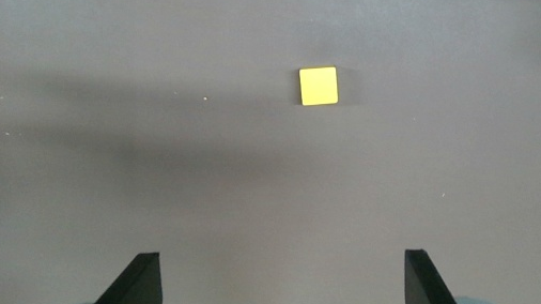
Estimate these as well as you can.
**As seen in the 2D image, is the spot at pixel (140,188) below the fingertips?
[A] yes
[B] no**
[B]

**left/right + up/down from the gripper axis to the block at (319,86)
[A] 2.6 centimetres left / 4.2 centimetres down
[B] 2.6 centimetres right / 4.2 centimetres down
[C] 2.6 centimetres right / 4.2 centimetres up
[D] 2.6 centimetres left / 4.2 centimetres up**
[C]

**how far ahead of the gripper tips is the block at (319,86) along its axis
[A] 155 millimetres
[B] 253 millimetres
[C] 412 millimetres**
[C]

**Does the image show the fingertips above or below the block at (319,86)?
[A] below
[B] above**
[A]

